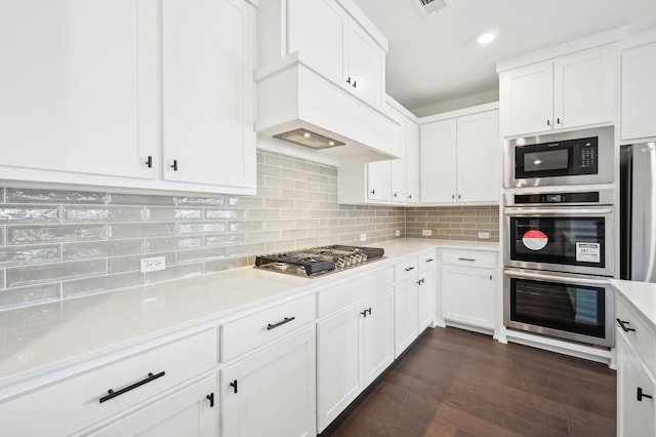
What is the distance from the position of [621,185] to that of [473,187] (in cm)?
116

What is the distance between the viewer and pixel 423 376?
223cm

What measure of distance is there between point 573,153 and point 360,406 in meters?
2.75

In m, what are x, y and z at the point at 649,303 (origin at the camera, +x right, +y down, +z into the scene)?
(1.23, 0.32, 1.07)

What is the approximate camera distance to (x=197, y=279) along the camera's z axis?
1537 millimetres

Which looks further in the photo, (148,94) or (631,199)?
(631,199)

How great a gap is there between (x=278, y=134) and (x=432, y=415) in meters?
2.06

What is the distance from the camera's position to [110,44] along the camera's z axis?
3.48ft

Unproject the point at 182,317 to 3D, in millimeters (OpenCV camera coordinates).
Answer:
(-503, 343, 973)

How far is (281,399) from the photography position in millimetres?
1302

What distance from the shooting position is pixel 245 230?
6.17ft

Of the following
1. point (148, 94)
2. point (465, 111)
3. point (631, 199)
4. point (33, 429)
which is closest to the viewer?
point (33, 429)

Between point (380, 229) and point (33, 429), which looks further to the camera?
point (380, 229)

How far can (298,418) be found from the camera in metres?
1.40

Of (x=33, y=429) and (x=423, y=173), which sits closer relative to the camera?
(x=33, y=429)

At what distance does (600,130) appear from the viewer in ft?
7.86

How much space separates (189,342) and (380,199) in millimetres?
2198

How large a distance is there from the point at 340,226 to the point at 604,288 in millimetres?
2296

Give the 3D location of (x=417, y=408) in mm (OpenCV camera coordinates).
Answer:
(599, 1269, 1873)

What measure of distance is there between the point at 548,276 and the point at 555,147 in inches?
46.7

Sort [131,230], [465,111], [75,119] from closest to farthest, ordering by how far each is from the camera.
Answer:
[75,119] → [131,230] → [465,111]

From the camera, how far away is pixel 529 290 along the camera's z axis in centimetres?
269

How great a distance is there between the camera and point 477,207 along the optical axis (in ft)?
11.5
